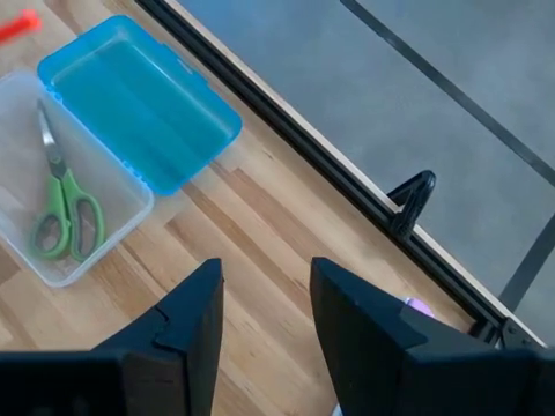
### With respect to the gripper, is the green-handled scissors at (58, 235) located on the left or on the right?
It's left for the green-handled scissors at (58, 235).

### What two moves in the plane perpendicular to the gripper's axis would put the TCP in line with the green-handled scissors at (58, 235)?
Shift 7.6 in left and 4.2 in down.

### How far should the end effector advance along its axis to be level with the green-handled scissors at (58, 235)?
10.1 in.

